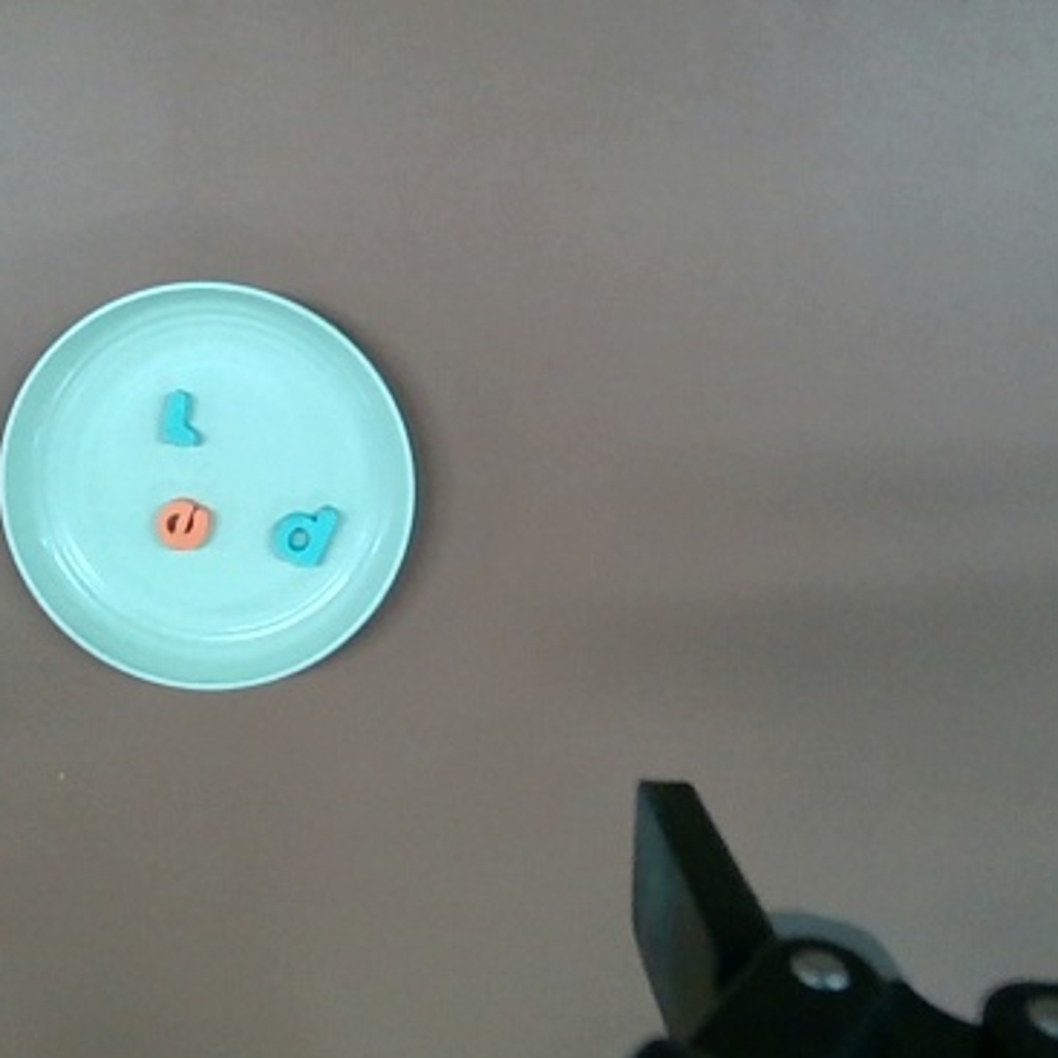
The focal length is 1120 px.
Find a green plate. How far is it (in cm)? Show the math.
Location: (289, 416)
Endpoints: (1, 485), (413, 485)
Size in pixels = 413 − 1 = 412 px
Real size ≈ 19.9 cm
Depth = focal length × real size / size in pixels = 1120 × 19.9 / 412 = 54.1 cm
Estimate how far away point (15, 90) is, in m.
0.54
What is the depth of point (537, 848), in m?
0.58
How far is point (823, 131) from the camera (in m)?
0.53
